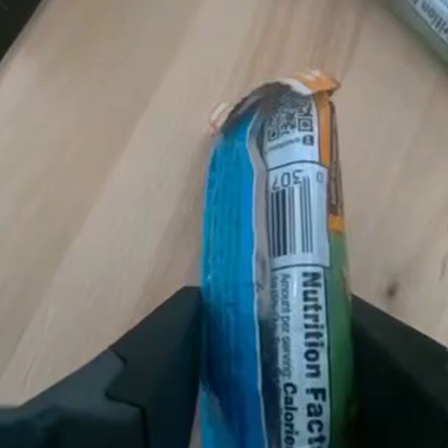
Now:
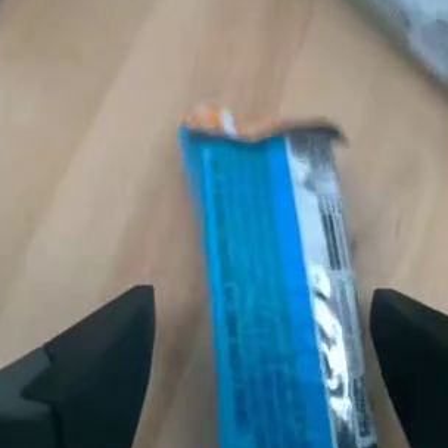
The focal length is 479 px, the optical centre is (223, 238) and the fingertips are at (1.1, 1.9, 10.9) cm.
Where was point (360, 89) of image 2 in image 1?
[409, 120]
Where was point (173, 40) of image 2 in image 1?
[215, 52]
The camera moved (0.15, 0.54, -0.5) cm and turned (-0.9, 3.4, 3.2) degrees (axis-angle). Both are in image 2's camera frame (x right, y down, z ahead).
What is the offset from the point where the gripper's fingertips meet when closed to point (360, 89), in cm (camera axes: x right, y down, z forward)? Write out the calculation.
Match in image 1: (409, 120)
Lens distortion: small, but the parallax is too slight for a reliable depth
Depth by eye ≈ 12.5 cm
Right of the camera = (x − centre x) × depth / focal length = (360 − 223) × 12.5 / 479 = 3.6 cm
Down from the camera = (y − centre y) × depth / focal length = (89 − 238) × 12.5 / 479 = -3.9 cm
Offset = (right, down, depth) − fingertips = (3.6, -3.9, 12.5) − (1.1, 1.9, 10.9) = (2.5, -5.8, 1.6) cm
Between the fingers? no
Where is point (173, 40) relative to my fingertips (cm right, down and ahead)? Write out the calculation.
Match in image 1: (215, 52)
Lens distortion: small
With the camera's turn undone = (215, 52) rotated by (0.9, -3.4, -3.2) degrees = (176, 44)
Disparity in y = 44 − 40 = 4 px, too small to triangulate
Depth by eye ≈ 13.0 cm
Right of the camera = (x − centre x) × depth / focal length = (173 − 223) × 13.0 / 479 = -1.4 cm
Down from the camera = (y − centre y) × depth / focal length = (40 − 238) × 13.0 / 479 = -5.4 cm
Offset = (right, down, depth) − fingertips = (-1.4, -5.4, 13.0) − (1.1, 1.9, 10.9) = (-2.5, -7.3, 2.1) cm
Between the fingers? no
